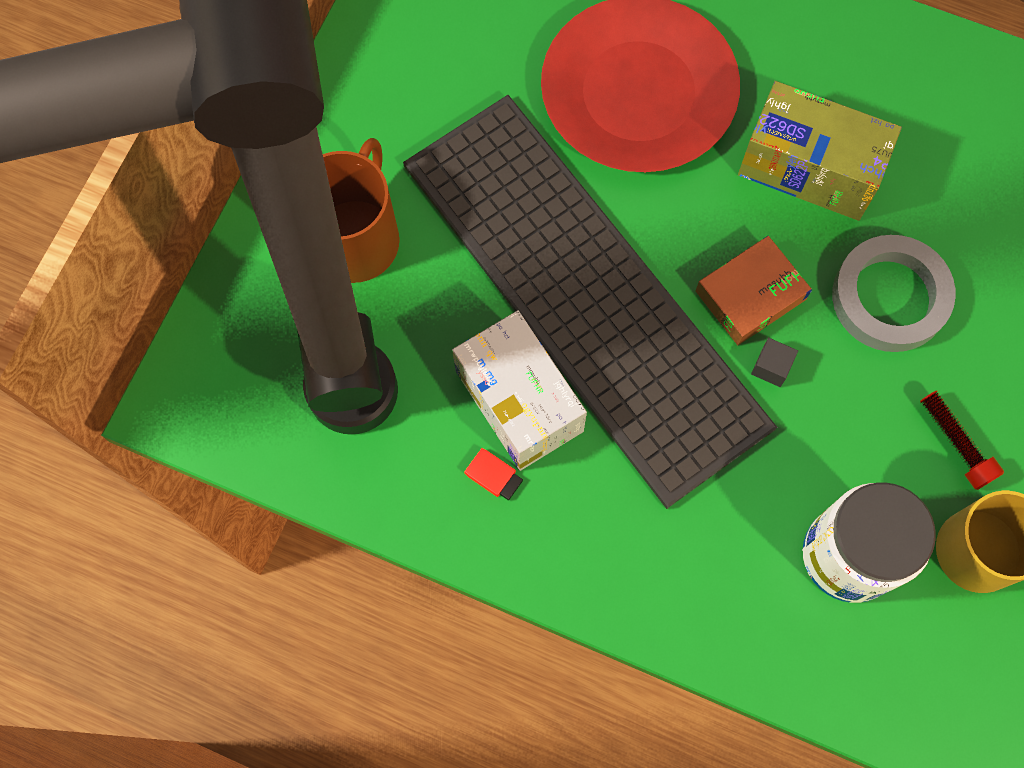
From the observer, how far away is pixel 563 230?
1.254 metres

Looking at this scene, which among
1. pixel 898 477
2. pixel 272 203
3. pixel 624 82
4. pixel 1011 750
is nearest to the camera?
pixel 272 203

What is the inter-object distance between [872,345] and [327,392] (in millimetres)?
523

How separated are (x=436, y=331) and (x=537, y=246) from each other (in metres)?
0.129

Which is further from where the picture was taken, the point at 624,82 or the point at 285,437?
the point at 624,82

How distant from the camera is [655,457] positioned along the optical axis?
118.3cm

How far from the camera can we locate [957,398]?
1.214m

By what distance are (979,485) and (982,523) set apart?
3.7 cm

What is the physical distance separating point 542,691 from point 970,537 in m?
1.008

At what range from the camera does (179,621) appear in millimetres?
2078

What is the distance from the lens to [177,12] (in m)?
2.412

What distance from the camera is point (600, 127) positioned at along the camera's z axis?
1.297 m

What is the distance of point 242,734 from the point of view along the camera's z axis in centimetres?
202.5

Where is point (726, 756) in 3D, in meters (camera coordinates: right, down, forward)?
(0.338, 0.586, 2.006)

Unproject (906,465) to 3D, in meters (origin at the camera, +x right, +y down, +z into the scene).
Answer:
(0.370, 0.076, 1.195)

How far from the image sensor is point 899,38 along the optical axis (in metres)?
1.328

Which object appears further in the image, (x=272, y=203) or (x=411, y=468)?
(x=411, y=468)

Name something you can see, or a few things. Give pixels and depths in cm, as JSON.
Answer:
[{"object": "plug", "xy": [493, 474], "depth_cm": 118.7}, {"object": "bolt", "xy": [962, 443], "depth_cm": 118.1}]
